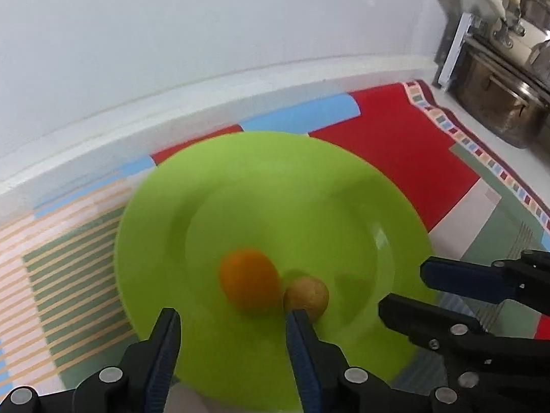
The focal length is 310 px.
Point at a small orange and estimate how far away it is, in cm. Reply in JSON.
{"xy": [249, 277], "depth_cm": 16.8}
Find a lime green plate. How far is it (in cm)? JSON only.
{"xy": [325, 215], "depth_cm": 22.4}
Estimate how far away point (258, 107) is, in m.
0.27
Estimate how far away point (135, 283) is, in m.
0.17
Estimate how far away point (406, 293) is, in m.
0.18
